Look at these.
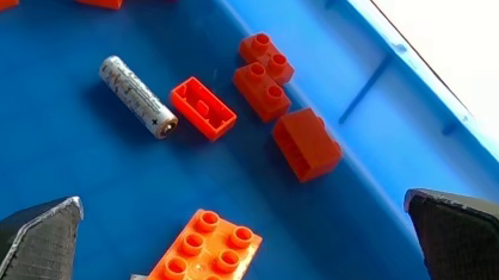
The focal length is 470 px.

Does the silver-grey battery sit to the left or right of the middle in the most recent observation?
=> left
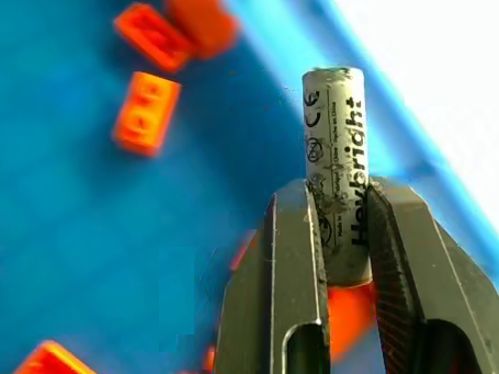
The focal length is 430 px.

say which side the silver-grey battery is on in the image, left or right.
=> right
